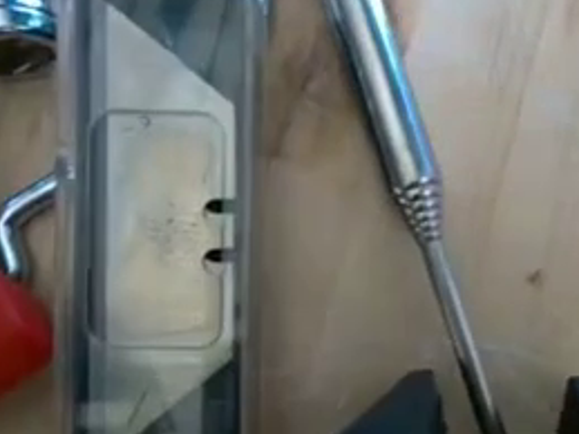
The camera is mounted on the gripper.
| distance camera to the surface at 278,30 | 116 millimeters. |
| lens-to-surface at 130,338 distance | 103 millimeters. |
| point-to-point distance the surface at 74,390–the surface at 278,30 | 61 millimeters. |
